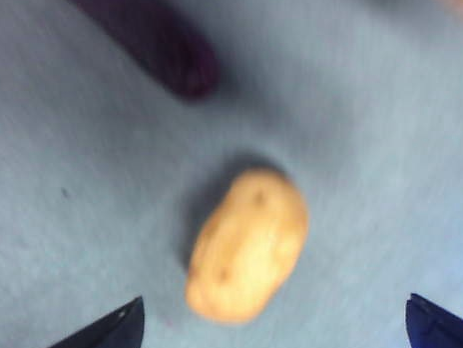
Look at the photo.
Within 0.013 m, is the end effector aimed at the potato?
[A] Yes [B] No
Answer:
B
How much approach distance remains between the fingertips and the potato?
[A] 0.110 m [B] 0.050 m
Answer:
A
